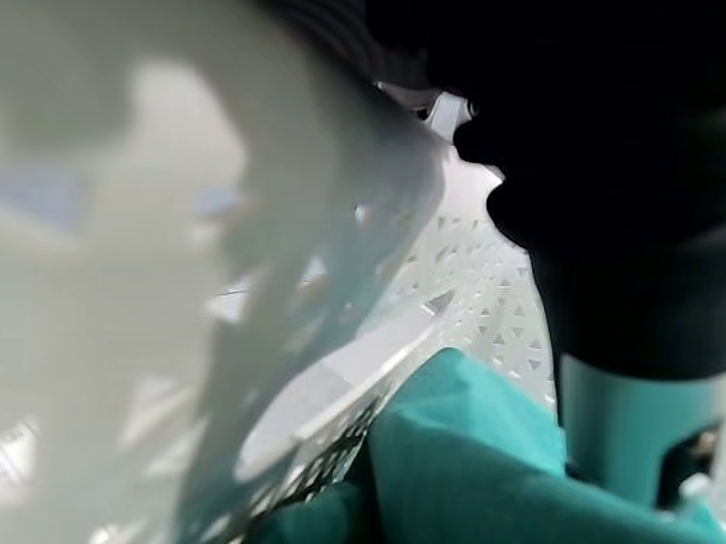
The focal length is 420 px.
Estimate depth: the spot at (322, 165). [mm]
53 millimeters.

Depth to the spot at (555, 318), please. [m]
0.061 meters.

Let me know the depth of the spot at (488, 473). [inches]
2.4 inches.

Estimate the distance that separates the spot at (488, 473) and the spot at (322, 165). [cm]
4.9 centimeters.

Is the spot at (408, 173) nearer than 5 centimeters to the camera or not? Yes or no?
No.

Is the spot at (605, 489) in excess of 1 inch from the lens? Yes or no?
Yes.

